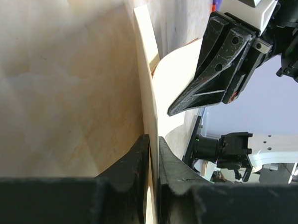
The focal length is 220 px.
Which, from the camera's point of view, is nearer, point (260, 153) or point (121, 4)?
point (121, 4)

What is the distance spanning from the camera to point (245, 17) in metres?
0.234

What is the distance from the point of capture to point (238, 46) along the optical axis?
0.228 meters

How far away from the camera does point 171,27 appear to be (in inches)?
10.82

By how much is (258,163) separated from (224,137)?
100mm

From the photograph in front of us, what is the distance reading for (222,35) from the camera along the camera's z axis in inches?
9.64

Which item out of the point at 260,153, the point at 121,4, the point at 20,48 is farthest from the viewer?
the point at 260,153

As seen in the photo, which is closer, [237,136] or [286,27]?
[286,27]

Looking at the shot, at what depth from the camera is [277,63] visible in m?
0.683

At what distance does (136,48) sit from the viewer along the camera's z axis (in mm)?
189

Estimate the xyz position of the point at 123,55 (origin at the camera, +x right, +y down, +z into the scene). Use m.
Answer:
(-0.020, -0.044, 0.170)

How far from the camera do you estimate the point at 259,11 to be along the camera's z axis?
22.2 centimetres

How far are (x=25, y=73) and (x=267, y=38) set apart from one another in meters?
0.283

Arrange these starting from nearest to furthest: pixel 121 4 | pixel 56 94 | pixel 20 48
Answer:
pixel 20 48 → pixel 56 94 → pixel 121 4

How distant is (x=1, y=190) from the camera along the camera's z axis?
0.108 ft

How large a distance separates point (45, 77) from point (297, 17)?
0.292m

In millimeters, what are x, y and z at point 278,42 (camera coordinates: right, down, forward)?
(177, -94, 290)

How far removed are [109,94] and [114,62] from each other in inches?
0.95

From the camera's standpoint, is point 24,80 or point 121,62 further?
point 121,62

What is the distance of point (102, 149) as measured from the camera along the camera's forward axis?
16.0 centimetres

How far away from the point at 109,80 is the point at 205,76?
13.6cm

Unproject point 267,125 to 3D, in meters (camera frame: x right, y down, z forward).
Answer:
(0.457, 0.053, 0.824)
